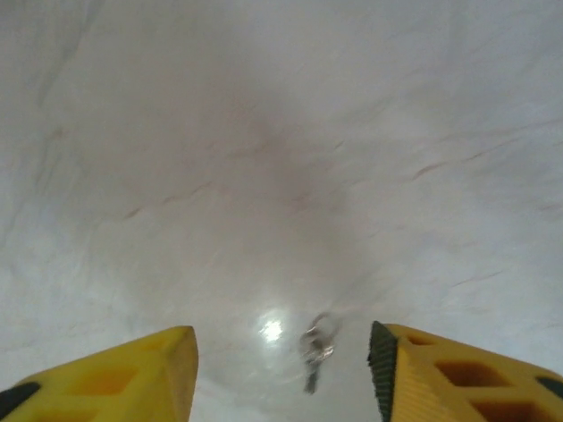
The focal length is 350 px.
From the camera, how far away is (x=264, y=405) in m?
0.185

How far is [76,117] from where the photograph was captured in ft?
0.558

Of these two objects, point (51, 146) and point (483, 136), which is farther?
point (51, 146)

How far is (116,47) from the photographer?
159mm

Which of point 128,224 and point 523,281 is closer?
point 523,281

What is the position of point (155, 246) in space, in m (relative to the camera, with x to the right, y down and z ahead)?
(-0.064, 0.018, 0.177)

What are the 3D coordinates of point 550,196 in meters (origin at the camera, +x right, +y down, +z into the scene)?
(0.106, -0.006, 0.138)

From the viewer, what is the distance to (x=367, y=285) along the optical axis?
16.0 cm

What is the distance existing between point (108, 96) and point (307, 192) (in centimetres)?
10.5

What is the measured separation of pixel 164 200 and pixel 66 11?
9.7 centimetres

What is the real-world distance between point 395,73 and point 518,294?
10.6 cm

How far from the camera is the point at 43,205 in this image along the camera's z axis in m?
0.185

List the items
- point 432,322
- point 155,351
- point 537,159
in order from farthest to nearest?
1. point 432,322
2. point 537,159
3. point 155,351

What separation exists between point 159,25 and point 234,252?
10.7cm

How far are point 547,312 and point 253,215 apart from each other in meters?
0.132

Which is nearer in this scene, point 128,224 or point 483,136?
point 483,136

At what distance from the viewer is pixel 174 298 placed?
182 millimetres

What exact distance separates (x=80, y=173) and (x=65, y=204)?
0.020 m

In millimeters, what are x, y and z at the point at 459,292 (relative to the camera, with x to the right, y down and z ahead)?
(78, 36, 153)

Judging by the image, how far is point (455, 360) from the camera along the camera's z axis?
7.1 centimetres

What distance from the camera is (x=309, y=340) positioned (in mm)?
172

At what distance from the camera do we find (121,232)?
179mm

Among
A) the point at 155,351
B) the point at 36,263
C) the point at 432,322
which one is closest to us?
the point at 155,351
